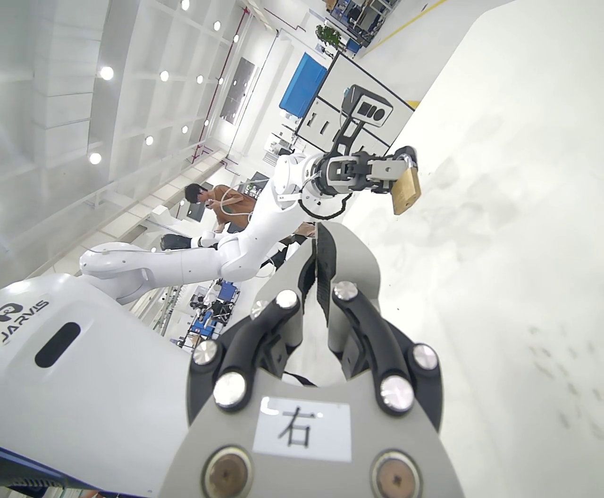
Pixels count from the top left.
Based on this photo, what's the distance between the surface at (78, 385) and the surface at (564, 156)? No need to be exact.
Straight line: 645 mm.
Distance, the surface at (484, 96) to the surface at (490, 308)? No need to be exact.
About 336 mm apart.
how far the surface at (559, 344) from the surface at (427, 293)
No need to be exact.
Best guess: 146 mm.
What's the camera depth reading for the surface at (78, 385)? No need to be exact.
271 mm or so.
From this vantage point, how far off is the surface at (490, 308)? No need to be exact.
Approximately 227 mm.
